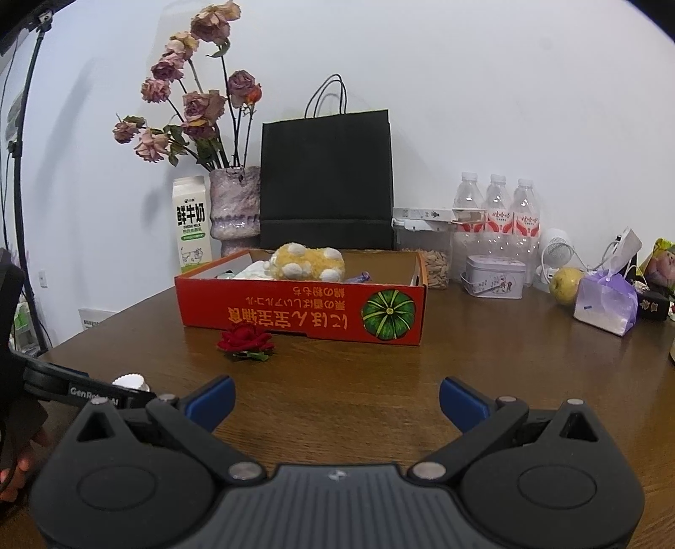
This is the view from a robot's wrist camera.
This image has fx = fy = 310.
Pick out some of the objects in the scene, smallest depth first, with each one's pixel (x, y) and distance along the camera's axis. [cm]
1. white bottle cap: [136, 381]; 23.9 cm
2. red rose flower: [242, 338]; 31.2 cm
3. red cardboard box: [389, 308]; 33.5 cm
4. yellow plush toy: [291, 261]; 39.4 cm
5. red rose flower: [255, 95]; 40.6 cm
6. yellow pear: [563, 286]; 43.1 cm
7. white tin box: [484, 276]; 49.9 cm
8. small white fan: [556, 250]; 50.9 cm
9. clear plastic bottle: [525, 208]; 52.9 cm
10. black paper bag: [326, 181]; 53.5 cm
11. clear plastic bottle: [498, 223]; 54.1 cm
12. clear plastic bottle: [465, 239]; 56.4 cm
13. flower vase: [235, 192]; 56.5 cm
14. white milk carton: [191, 217]; 56.8 cm

